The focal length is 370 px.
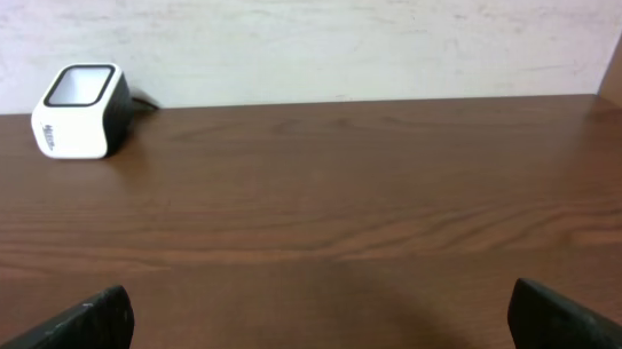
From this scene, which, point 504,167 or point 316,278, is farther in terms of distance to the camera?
point 504,167

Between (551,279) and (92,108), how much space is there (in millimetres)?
514

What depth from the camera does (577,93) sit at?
630mm

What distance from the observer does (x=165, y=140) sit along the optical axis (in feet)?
1.692

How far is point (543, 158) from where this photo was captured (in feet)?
1.524

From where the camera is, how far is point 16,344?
0.065m

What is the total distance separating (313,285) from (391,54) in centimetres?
40.9

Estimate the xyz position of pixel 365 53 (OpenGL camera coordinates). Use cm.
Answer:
(8.5, 18.7, -57.5)

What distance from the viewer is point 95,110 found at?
44.7 centimetres

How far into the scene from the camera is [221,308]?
286mm

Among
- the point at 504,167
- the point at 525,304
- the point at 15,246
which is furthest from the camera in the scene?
the point at 504,167

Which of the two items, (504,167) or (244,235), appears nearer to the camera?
(244,235)

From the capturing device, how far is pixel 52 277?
0.313 metres

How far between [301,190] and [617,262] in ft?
0.988

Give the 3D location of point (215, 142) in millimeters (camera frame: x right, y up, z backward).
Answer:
(-129, 43, -508)

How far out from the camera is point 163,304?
28.9cm

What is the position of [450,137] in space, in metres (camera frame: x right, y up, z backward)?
(0.192, 0.050, -0.510)

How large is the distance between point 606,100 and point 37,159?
861mm

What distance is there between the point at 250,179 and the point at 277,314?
0.188 metres

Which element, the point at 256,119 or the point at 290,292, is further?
the point at 256,119

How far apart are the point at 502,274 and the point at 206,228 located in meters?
0.271

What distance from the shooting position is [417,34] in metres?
0.564

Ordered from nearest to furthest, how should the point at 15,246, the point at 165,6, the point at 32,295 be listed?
the point at 32,295
the point at 15,246
the point at 165,6
